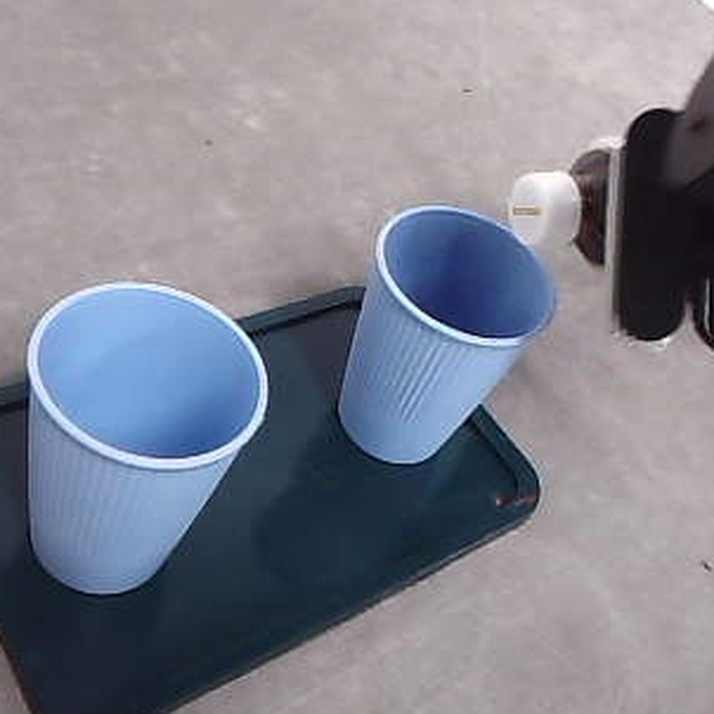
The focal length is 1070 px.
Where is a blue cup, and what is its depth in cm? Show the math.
Pixel: (147, 384)
Edges: (147, 284), (147, 578)
Apparent size = 578 − 284 = 294 px
Real size ≈ 11.6 cm
Distance = focal length × real size ÷ apparent size = 1070 × 11.6 ÷ 294 = 42.2 cm
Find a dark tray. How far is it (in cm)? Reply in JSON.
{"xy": [315, 530], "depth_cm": 48.9}
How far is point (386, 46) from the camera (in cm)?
79.6
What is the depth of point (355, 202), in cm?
66.3
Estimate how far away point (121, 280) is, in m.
0.557
